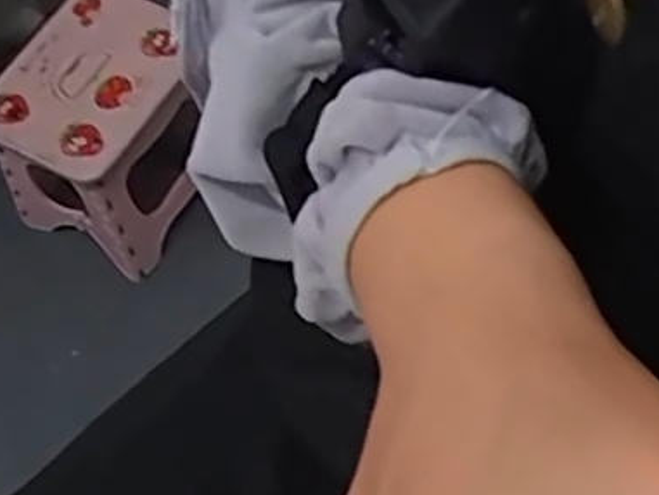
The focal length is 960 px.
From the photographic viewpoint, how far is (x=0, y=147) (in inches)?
39.86

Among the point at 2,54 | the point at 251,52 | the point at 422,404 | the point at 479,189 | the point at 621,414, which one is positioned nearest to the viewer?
the point at 621,414

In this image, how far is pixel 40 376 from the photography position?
107.2 centimetres

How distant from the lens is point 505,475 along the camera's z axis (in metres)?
0.179

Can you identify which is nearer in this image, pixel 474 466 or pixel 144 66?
pixel 474 466

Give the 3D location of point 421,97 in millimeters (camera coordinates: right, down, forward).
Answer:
(23, -37, 240)

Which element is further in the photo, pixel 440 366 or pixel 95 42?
pixel 95 42

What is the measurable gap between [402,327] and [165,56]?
857 millimetres

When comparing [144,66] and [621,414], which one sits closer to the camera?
[621,414]

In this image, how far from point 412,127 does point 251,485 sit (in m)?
0.263

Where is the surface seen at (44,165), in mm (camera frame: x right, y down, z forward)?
(-285, -81, 979)

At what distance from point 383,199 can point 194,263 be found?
90.9 cm

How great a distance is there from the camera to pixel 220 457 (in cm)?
44.8

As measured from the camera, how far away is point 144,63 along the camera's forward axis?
1025 mm

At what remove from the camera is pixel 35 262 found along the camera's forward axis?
112.8 centimetres

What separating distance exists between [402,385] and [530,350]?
1.31 inches

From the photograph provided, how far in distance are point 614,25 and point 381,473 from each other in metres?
0.112

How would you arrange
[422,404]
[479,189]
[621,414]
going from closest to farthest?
1. [621,414]
2. [422,404]
3. [479,189]

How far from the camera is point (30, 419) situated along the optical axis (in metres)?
1.068

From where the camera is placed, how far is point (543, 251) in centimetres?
21.4

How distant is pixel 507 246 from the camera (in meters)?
0.217

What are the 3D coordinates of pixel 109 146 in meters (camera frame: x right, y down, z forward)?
(-0.219, -0.100, 0.980)

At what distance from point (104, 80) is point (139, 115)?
5.8cm
